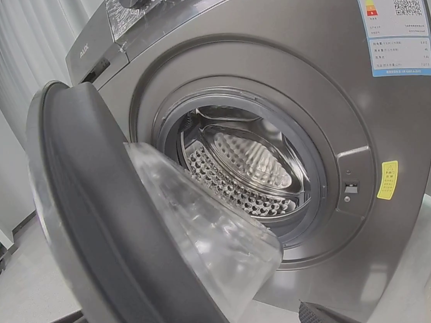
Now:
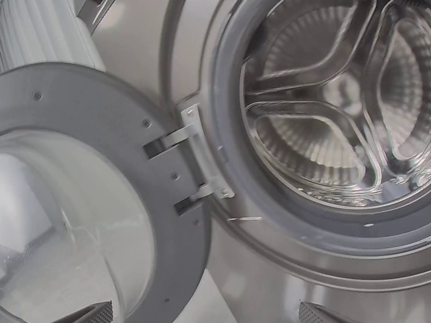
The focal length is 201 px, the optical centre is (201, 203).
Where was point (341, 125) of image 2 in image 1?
[271, 148]
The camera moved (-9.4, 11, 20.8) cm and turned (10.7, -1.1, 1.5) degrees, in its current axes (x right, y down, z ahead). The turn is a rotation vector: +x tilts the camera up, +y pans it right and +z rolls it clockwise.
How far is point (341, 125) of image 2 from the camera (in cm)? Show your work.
In image 1: (271, 148)
Lens distortion: too large to triangulate
Estimated depth ~ 36.4 cm
